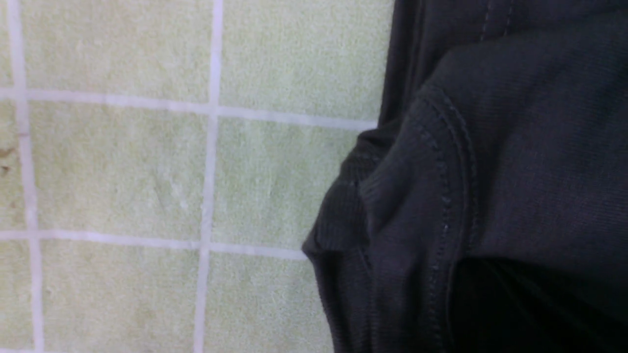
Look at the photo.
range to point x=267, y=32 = 0.117 meters
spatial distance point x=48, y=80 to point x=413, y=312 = 0.108 meters
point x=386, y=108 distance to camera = 0.121 meters
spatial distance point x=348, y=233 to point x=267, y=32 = 0.057 meters
